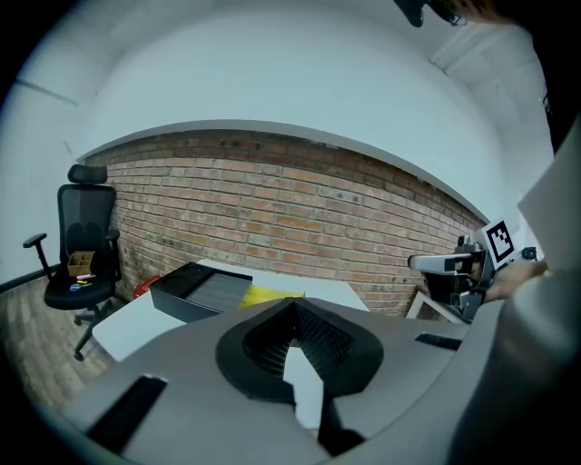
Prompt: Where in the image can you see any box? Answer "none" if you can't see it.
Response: x=192, y=293

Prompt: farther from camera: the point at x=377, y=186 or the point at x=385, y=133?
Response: The point at x=377, y=186.

